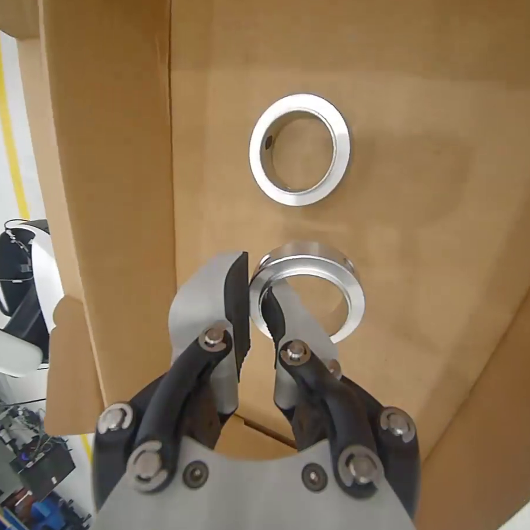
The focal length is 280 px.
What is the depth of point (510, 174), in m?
0.108
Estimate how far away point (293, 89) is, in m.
0.132
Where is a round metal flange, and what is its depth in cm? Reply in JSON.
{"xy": [279, 112], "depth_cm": 12.7}
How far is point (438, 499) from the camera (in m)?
0.142
